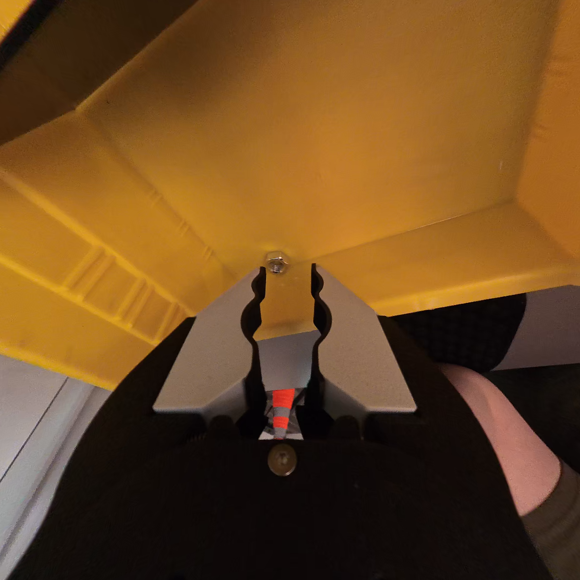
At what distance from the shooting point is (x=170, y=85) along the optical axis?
0.105m

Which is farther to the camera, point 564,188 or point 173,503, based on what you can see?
point 564,188

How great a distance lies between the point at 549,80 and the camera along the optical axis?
0.093 m

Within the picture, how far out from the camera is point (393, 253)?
0.488 ft

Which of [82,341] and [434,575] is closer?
[434,575]

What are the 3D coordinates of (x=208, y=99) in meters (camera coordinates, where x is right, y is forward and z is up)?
(-0.036, 0.108, 0.084)

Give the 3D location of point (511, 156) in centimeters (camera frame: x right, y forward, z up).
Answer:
(10.6, 11.7, 6.4)

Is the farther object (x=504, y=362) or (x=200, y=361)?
(x=504, y=362)

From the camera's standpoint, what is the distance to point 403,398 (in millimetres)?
65

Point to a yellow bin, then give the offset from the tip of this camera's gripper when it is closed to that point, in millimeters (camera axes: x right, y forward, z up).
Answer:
(314, 141), offset (12, -35, 58)

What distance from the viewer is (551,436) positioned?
28.2 centimetres

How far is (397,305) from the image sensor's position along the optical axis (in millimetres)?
135

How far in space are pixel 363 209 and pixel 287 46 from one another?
81 mm

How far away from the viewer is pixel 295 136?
117 mm

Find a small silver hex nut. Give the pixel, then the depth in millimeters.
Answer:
[276,263], 176 millimeters

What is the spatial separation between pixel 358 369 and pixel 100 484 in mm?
66

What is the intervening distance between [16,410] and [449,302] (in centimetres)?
261.3

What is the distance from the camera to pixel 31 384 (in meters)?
1.754

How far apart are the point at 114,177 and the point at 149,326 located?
77 millimetres
